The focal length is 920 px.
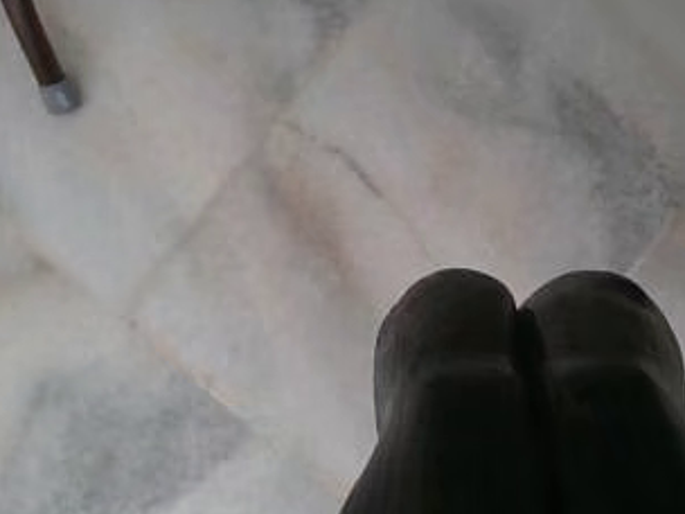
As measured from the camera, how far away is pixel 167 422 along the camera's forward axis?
72.2 cm

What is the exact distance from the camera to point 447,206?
2.222ft

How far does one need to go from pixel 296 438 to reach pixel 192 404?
0.278 ft

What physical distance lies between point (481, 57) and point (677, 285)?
0.714 ft

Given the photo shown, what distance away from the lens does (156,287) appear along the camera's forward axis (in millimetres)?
733

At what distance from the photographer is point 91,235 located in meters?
0.75

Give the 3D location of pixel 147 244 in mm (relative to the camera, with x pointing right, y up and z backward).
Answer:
(-148, 9, -737)

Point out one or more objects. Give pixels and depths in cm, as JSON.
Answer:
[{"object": "floor", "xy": [176, 303], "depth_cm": 72.7}]

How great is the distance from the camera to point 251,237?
71.5 centimetres

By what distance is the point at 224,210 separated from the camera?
28.45 inches

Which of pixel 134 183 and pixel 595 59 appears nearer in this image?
pixel 595 59

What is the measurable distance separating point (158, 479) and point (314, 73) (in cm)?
32.8

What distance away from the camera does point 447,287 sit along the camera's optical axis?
10.7 cm

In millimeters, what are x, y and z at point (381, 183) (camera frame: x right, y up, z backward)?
(30, 53, -692)

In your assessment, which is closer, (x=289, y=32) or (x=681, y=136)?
(x=681, y=136)

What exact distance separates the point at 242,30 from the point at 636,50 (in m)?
0.30

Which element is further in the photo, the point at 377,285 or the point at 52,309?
the point at 52,309

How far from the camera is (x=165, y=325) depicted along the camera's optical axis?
0.73 m
